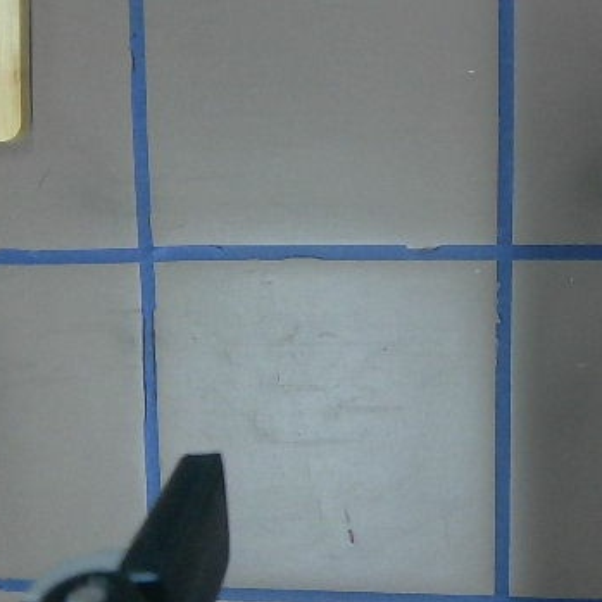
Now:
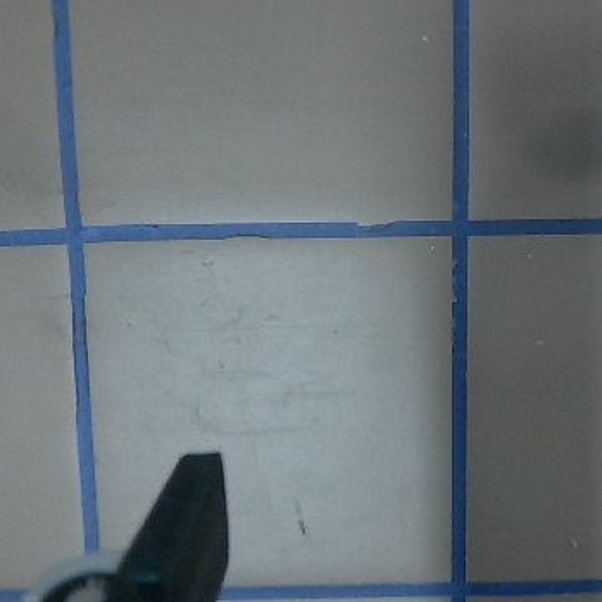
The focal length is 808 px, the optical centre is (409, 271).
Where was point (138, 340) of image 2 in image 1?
[202, 353]
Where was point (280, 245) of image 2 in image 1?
[334, 266]
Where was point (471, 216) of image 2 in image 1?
[515, 241]
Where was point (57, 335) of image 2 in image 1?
[129, 347]
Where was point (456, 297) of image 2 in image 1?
[500, 318]
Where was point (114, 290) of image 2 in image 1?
[181, 306]
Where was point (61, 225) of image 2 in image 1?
[134, 245]
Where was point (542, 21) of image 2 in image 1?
[586, 54]
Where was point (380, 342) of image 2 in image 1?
[427, 360]
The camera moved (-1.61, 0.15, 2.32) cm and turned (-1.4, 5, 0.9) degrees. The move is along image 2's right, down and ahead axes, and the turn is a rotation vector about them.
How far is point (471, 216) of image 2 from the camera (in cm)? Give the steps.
In image 1: (515, 241)
Lens distortion: small
Without the rotation = (515, 241) rotated by (1.4, -5, -0.9) degrees = (443, 220)
Shift in x = 443 - 471 = -28 px
Pixels from centre = 443 - 409 = 34 px
Depth = (focal length × move right - pixels from centre × move ahead) / shift = (808 × (-1.61) - 34 × 2.32) / (-28) = (-1300.88 - 78.88) / (-28) = -1379.76 / (-28) = 49.3 cm
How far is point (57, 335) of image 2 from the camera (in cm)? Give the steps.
In image 1: (129, 347)
Lens distortion: small
Without the rotation = (129, 347) rotated by (1.4, -5, -0.9) degrees = (49, 335)
Shift in x = 49 - 57 = -8 px, too small to triangulate
Depth ≈ 50.9 cm
